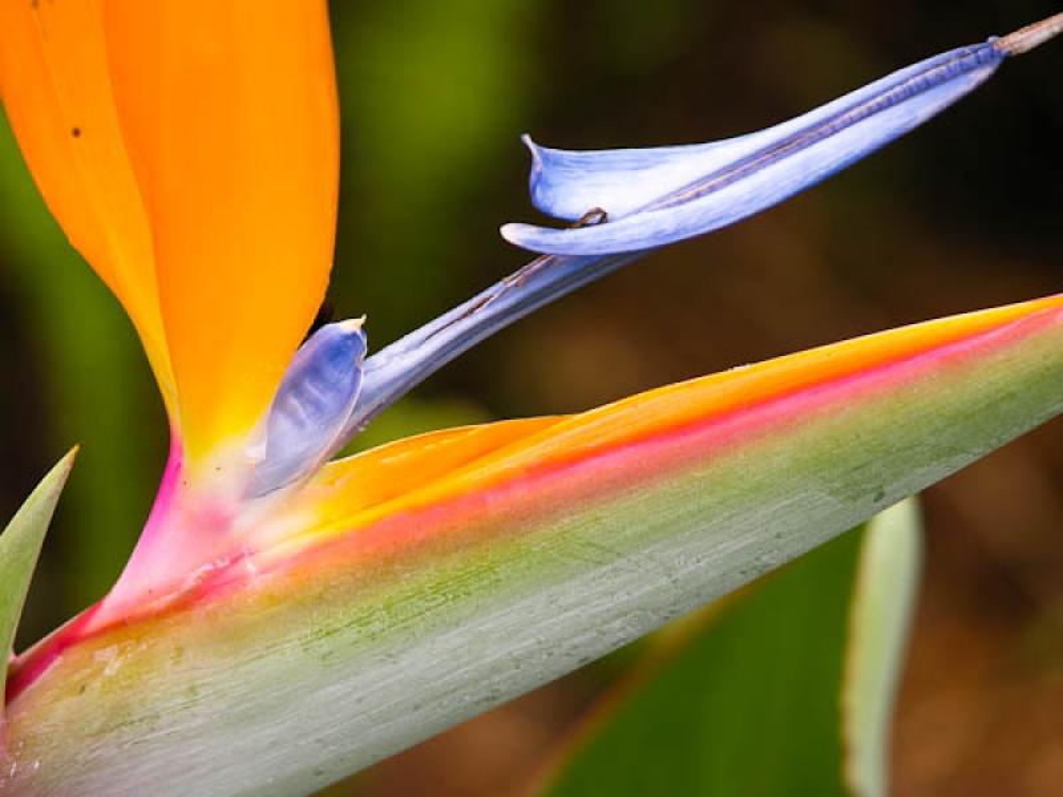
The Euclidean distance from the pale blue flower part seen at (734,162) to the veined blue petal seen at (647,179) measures 0.3 in.
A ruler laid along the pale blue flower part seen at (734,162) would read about 1.9 in.
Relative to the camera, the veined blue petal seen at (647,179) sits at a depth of 8.7 in.
